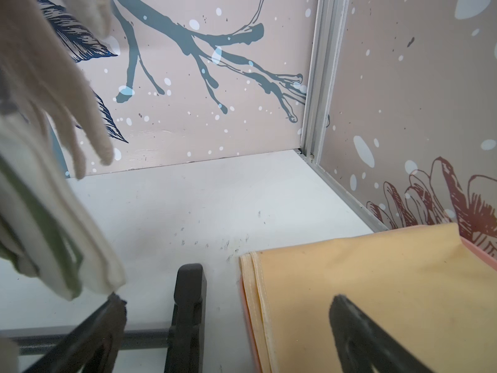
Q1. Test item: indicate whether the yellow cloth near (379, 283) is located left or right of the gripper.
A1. right

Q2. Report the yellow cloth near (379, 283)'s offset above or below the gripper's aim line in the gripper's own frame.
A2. 85 millimeters down

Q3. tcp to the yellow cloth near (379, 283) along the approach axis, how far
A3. 82 millimeters

